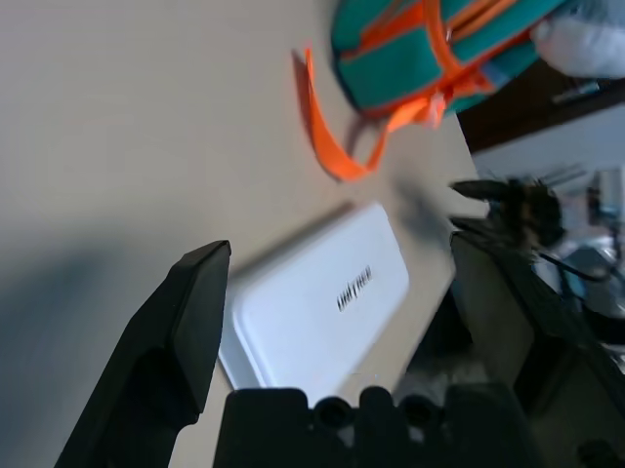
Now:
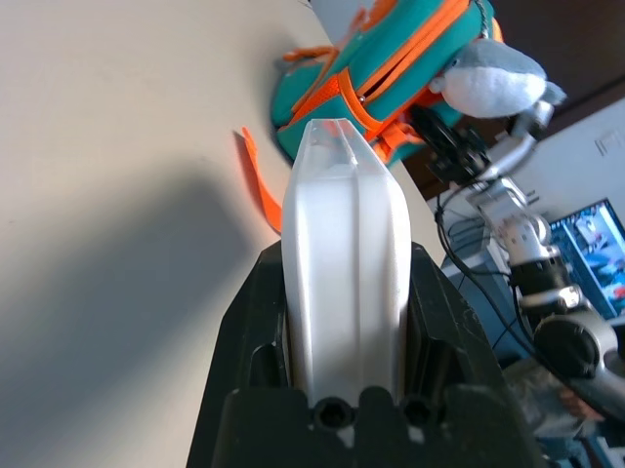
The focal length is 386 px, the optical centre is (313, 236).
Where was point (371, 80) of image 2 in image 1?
[464, 13]
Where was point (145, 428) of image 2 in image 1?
hidden
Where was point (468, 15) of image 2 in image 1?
out of view
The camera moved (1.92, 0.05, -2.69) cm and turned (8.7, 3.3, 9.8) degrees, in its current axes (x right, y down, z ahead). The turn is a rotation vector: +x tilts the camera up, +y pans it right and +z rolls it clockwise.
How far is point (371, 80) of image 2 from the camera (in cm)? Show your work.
Match in image 1: (464, 13)
Lens distortion: small
With the camera's turn undone = (464, 13) rotated by (-8.7, -3.3, -9.8) degrees = (397, 70)
Shift in x = 397 − 371 = 26 px
Pixels from centre = 397 − 313 = 84 px
Depth = (focal length × move right − pixels from centre × move ahead) ÷ shift = (386 × 1.92 − 84 × (-2.69)) ÷ 26 = (741.12 − (-225.96)) ÷ 26 = 967.08 ÷ 26 = 37.2 cm
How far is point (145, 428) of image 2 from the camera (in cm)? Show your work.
Match in image 1: hidden, so can't triangulate
Depth ≈ 19.3 cm
